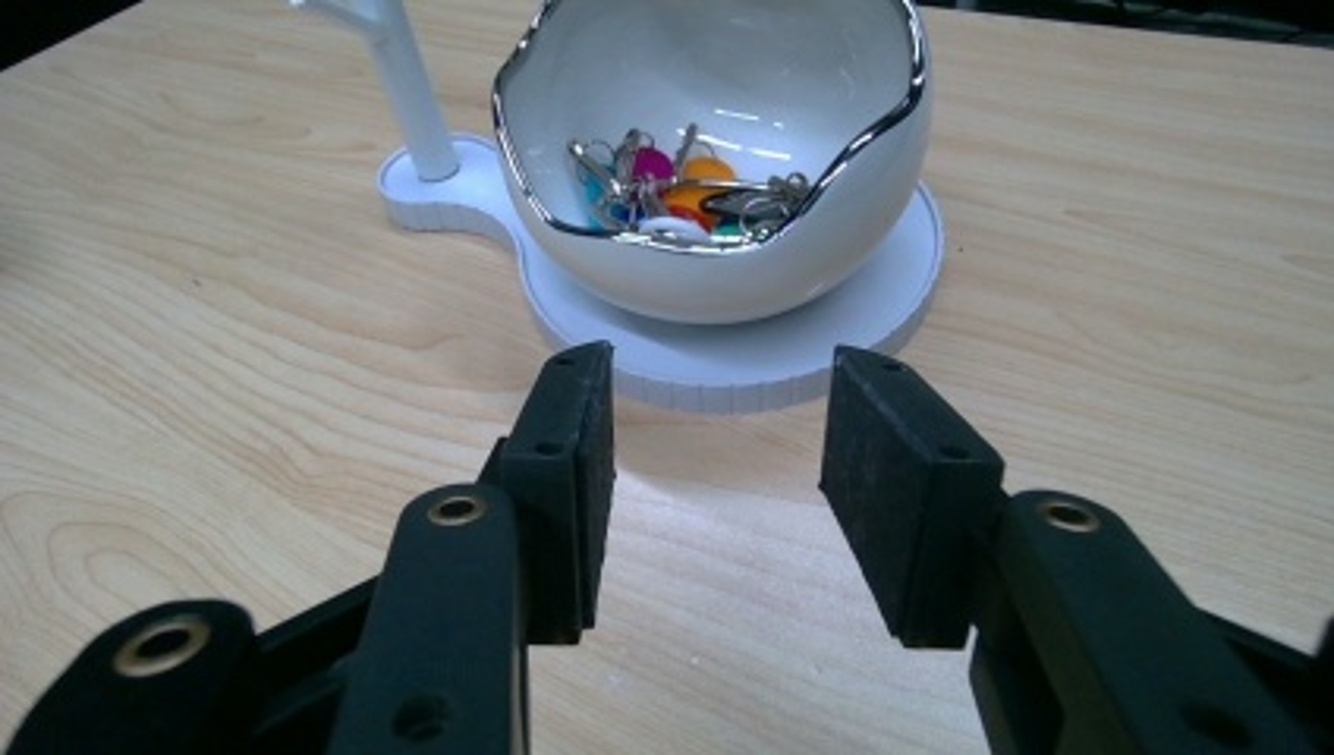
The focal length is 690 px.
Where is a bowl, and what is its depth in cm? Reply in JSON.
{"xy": [766, 92], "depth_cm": 26.0}
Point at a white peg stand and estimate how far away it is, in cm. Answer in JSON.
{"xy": [744, 369], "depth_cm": 22.9}
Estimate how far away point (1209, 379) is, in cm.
22.6
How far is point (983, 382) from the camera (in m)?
0.233
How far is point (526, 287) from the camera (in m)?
0.263
